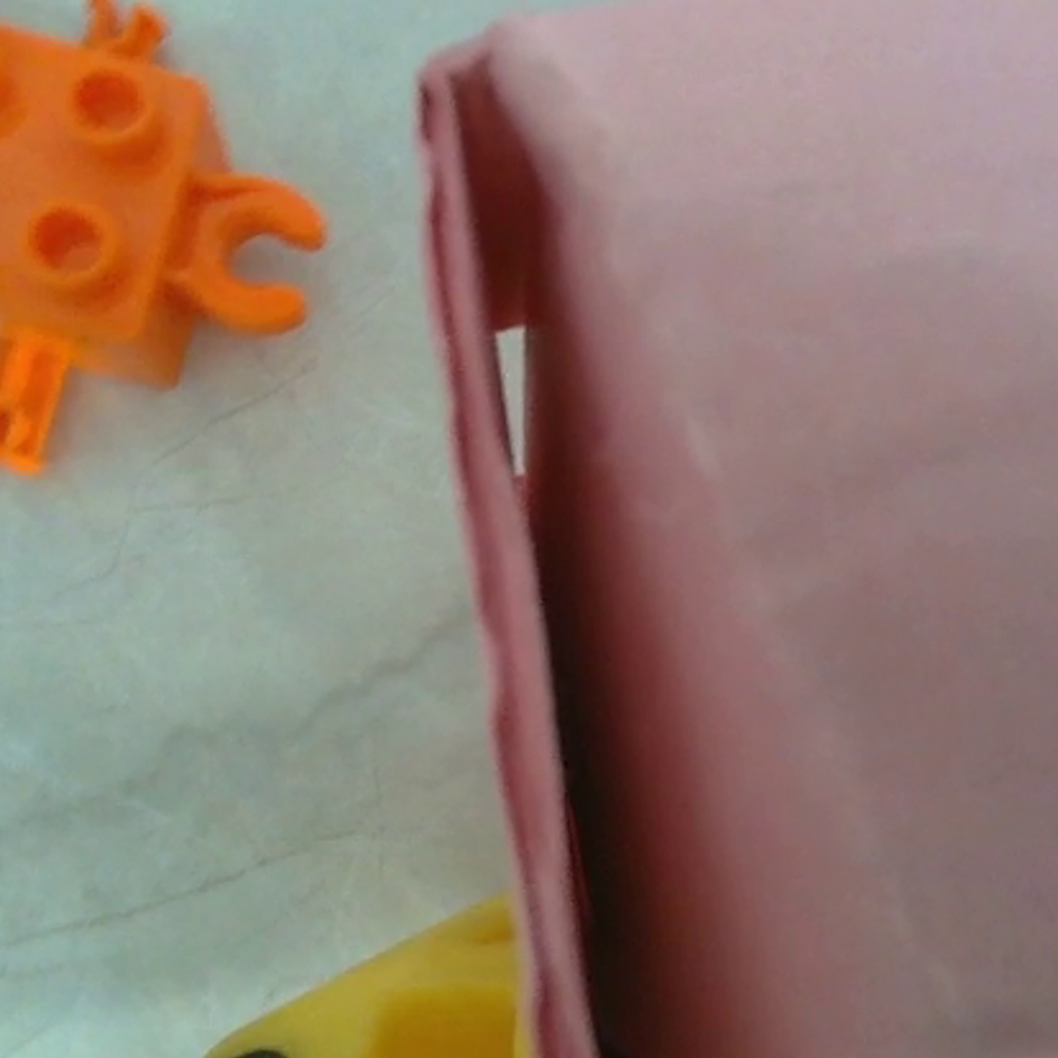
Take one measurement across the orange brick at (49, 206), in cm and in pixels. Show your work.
Physical size: about 4.8 cm
Edges: (25, 474), (64, 41)
Size in the image = sqrt((64 - 25)^2 + (474 - 41)^2) = 435 px
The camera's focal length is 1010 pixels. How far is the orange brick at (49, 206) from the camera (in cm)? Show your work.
Depth = focal length * physical size / size in the image = 1010 * 4.8 / 435 = 11.1 cm
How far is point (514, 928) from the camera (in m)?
0.08
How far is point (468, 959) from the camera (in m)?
0.07
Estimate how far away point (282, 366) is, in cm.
12.9
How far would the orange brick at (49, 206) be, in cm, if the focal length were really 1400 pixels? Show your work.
Depth = focal length * physical size / size in the image = 1400 * 4.8 / 435 = 15.4 cm
